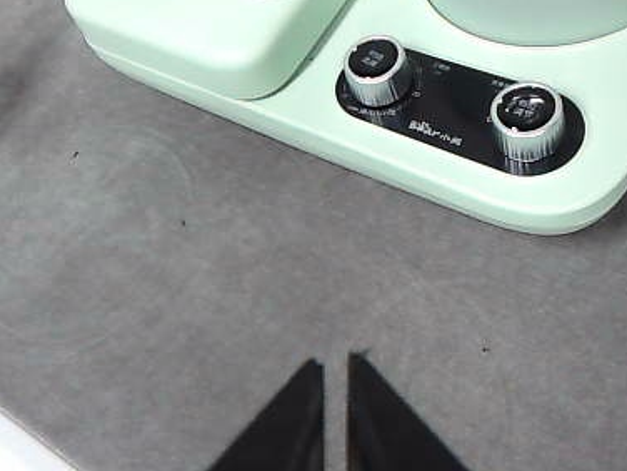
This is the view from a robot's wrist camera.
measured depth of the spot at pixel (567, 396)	35.3 centimeters.
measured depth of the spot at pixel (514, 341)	37.3 centimeters.
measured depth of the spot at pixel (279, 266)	43.3 centimeters.
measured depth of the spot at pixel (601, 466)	33.6 centimeters.
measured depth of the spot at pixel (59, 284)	47.3 centimeters.
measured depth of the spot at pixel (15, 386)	44.6 centimeters.
